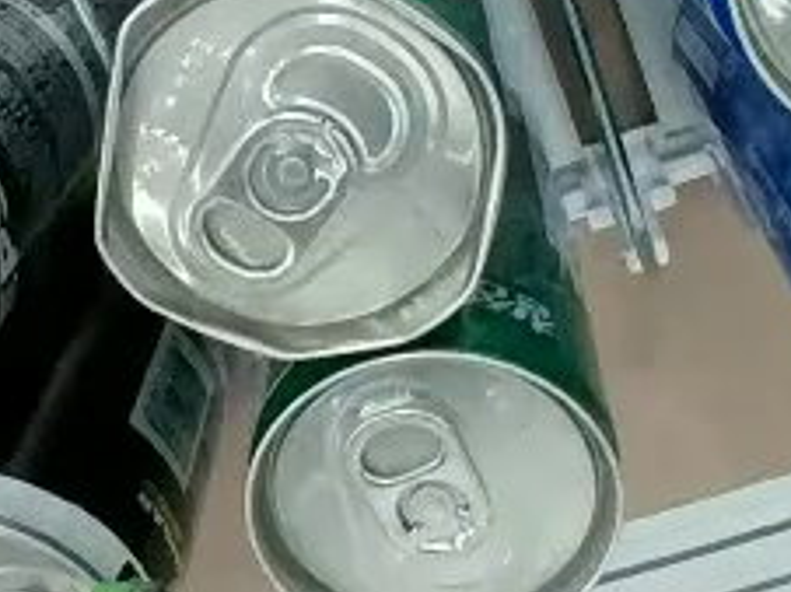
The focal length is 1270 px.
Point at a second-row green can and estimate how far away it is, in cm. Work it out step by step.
Pixel: (306, 113)
Edges: (114, 81), (500, 124)
Size in pixels = sqrt((500 - 114)**2 + (124 - 81)**2) = 388 px
Physical size ~ 4.6 cm
Depth = focal length * physical size / size in pixels = 1270 * 4.6 / 388 = 15.1 cm
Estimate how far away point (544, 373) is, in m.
0.160
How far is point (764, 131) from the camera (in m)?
0.193
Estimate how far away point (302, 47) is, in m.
0.145
